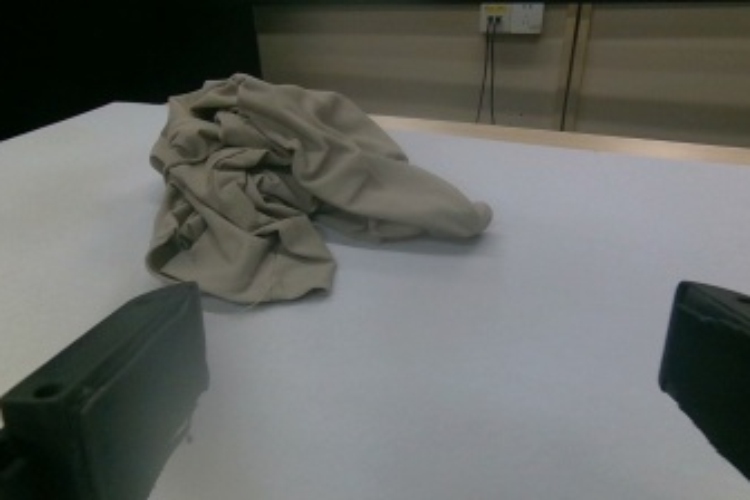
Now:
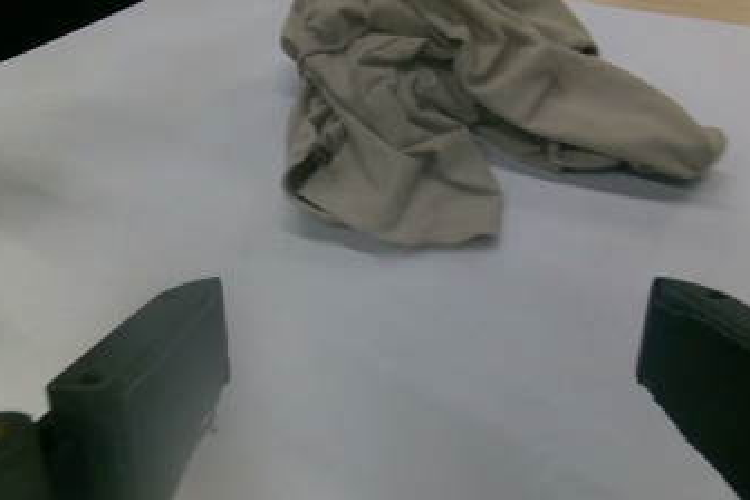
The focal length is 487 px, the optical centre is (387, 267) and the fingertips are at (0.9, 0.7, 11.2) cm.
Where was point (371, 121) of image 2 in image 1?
[225, 211]
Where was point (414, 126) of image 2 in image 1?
[260, 213]
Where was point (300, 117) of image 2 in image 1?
[164, 213]
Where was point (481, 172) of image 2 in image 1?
[317, 246]
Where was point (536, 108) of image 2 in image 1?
[356, 195]
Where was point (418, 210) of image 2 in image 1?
[265, 276]
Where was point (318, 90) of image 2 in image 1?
[181, 193]
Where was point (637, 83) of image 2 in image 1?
[427, 175]
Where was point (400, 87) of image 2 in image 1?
[248, 185]
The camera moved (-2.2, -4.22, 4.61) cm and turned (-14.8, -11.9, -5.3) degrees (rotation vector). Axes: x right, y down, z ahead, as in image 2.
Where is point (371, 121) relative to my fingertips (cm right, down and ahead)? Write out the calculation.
In image 1: (225, 211)
Lens distortion: small
Corrected for the turn = (225, 211) rotated by (14.8, 11.9, 5.3) degrees = (337, 71)
Parallax in y = 71 - 121 = -50 px
Pixels from centre = 71 - 267 = -196 px
Depth = (focal length · move down - pixels from centre · move ahead) / parallax = (487 · (-4.22) - (-196) · 4.61) / (-50) = (-2055.14 - (-903.56)) / (-50) = -1151.58 / (-50) = 23.0 cm
Right of the camera = (x - centre x) · depth / focal length = (371 - 387) · 23.0 / 487 = -0.8 cm
Down from the camera = (y - centre y) · depth / focal length = (121 - 267) · 23.0 / 487 = -6.9 cm
From the fingertips = (right, down, depth) - fingertips = (-0.8, -6.9, 23.0) - (0.9, 0.7, 11.2) = (-1.7, -7.6, 11.8) cm
Would the fingertips close on that exact spot? no
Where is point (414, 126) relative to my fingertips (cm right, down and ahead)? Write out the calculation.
In image 1: (260, 213)
Lens distortion: small
Corrected for the turn = (260, 213) rotated by (14.8, 11.9, 5.3) degrees = (371, 75)
Parallax in y = 75 - 126 = -51 px
Pixels from centre = 75 - 267 = -192 px
Depth = (focal length · move down - pixels from centre · move ahead) / parallax = (487 · (-4.22) - (-192) · 4.61) / (-51) = (-2055.14 - (-885.12)) / (-51) = -1170.02 / (-51) = 22.9 cm
Right of the camera = (x - centre x) · depth / focal length = (414 - 387) · 22.9 / 487 = 1.3 cm
Down from the camera = (y - centre y) · depth / focal length = (126 - 267) · 22.9 / 487 = -6.6 cm
From the fingertips = (right, down, depth) - fingertips = (1.3, -6.6, 22.9) - (0.9, 0.7, 11.2) = (0.4, -7.3, 11.7) cm
Would the fingertips close on that exact spot? no
